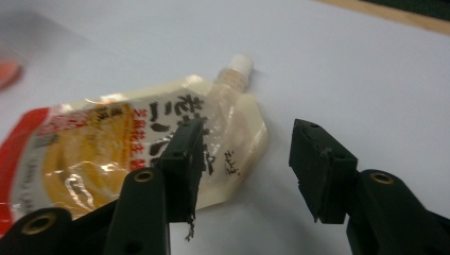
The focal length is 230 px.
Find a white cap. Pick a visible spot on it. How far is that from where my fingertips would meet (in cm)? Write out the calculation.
Where the fingertips would meet: at (242, 140), depth ≈ 11.2 cm
White cap: at (241, 63), depth ≈ 15.6 cm
Ahead = object depth - fingertip depth = 15.6 - 11.2 = 4.4 cm
Right of the fingertips ≈ 0.3 cm
Down from the fingertips ≈ -5.0 cm
Straight-line distance = √(ahead² + right² + down²) = √(4.4² + 0.3² + (-5.0)²) = 6.7 cm
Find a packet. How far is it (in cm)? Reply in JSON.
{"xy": [76, 143], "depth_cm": 13.1}
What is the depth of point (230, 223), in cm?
12.0
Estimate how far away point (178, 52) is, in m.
0.194
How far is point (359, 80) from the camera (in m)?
0.163
